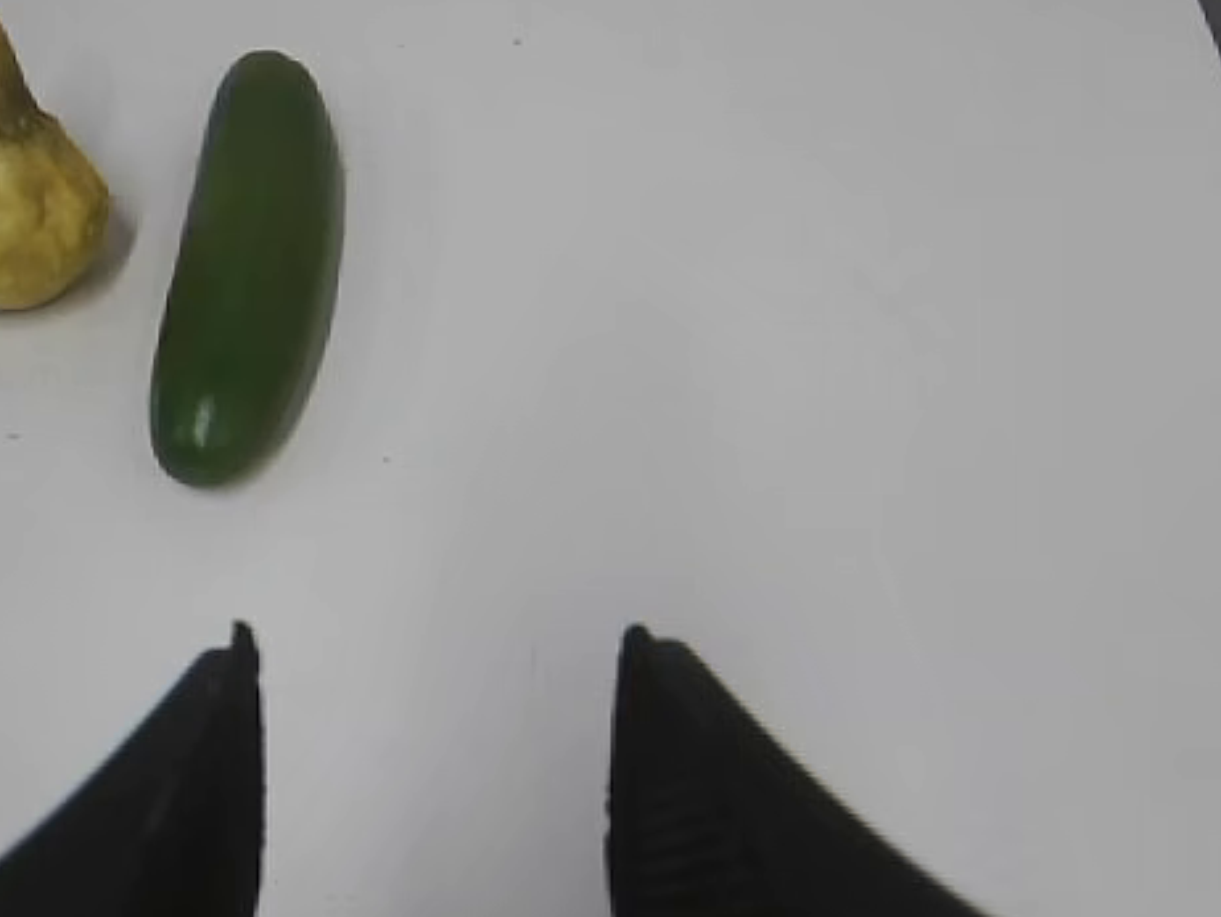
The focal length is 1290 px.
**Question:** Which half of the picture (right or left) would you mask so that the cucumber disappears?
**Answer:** left

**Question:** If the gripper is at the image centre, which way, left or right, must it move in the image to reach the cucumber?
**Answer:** left

